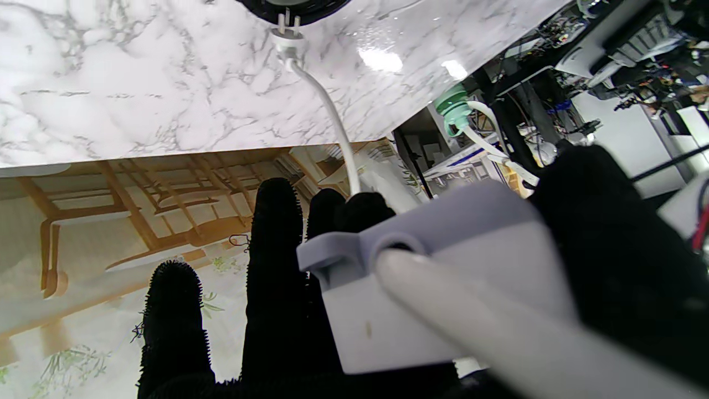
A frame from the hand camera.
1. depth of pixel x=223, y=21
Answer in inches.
about 11.6 in
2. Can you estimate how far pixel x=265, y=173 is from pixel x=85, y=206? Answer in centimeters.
about 47.7 cm
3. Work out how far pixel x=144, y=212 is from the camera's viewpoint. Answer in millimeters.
about 661 mm
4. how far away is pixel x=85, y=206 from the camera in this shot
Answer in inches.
about 23.6 in
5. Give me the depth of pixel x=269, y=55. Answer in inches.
about 14.5 in
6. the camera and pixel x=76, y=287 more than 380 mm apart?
yes
